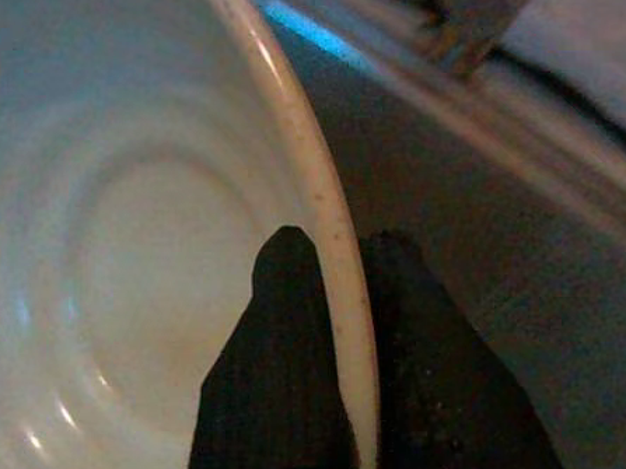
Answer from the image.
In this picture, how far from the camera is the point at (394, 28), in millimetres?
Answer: Close to 290 mm.
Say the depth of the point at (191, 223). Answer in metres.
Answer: Estimated at 0.127 m.
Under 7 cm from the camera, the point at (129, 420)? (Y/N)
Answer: N
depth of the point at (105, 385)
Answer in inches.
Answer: Estimated at 5.9 in.
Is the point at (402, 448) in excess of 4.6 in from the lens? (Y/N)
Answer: N
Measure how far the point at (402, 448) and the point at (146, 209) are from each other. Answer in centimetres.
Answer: Roughly 9.2 cm in a straight line.
